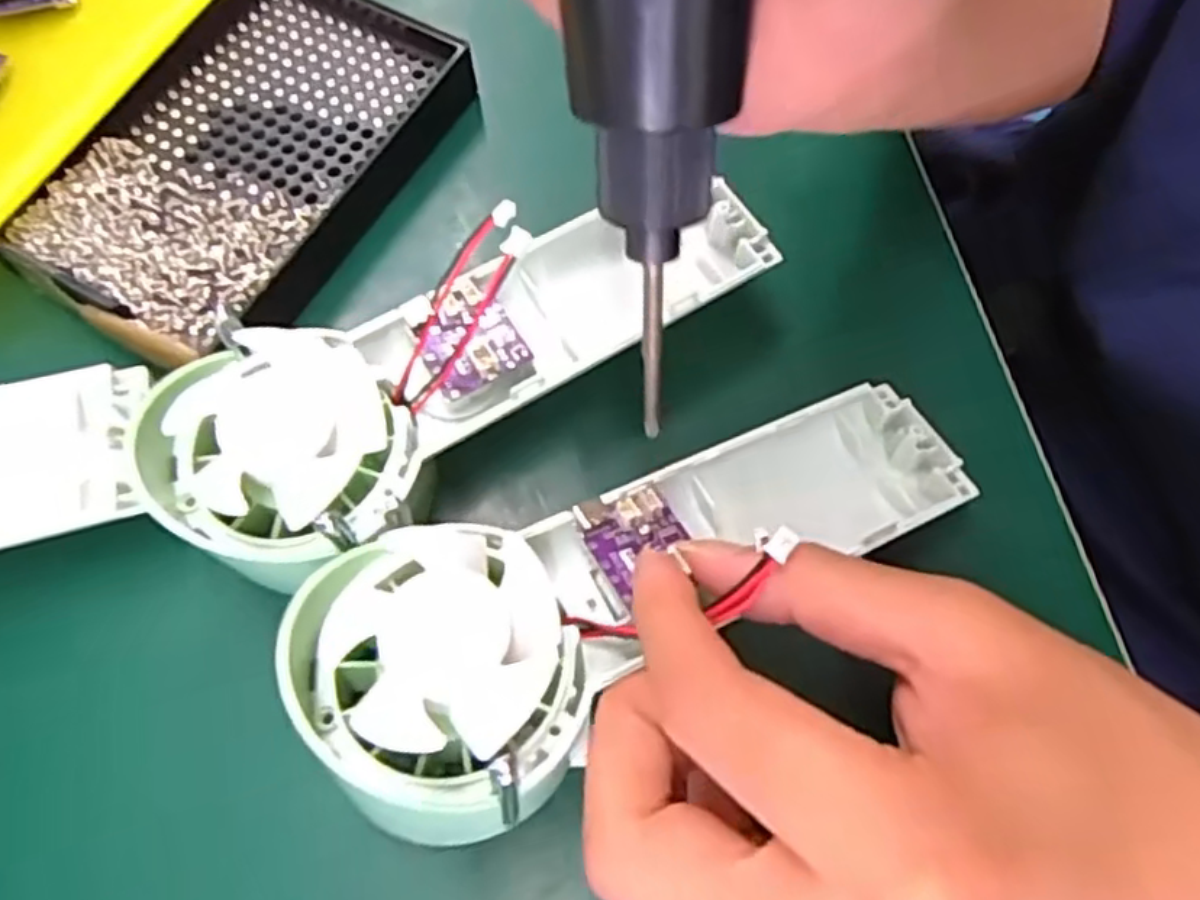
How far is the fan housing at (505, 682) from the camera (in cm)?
21.7
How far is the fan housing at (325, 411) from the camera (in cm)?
24.0
